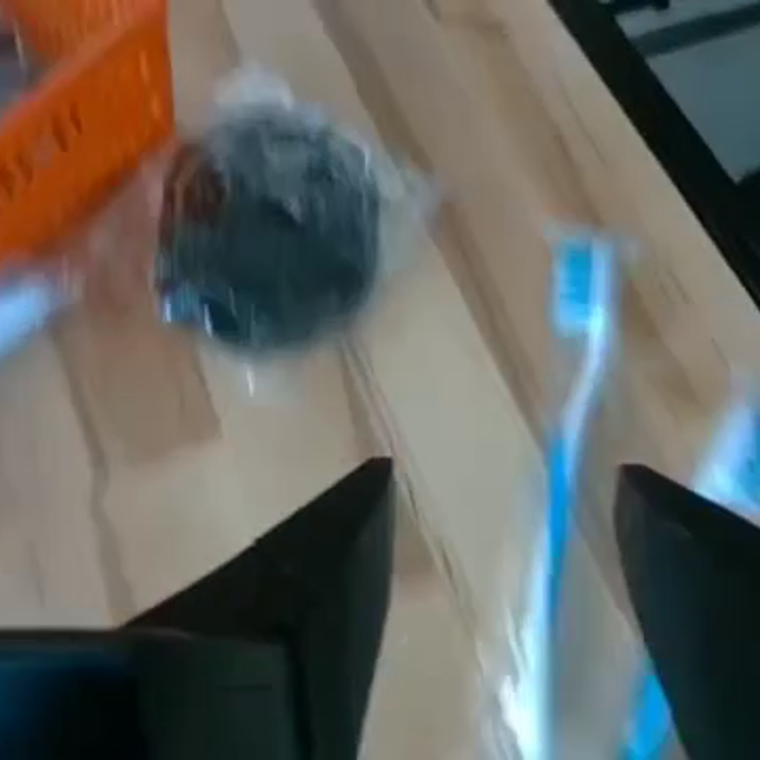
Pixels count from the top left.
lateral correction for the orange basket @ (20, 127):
left
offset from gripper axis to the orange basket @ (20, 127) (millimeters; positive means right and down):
-129, -59
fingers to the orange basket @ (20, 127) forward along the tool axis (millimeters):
105
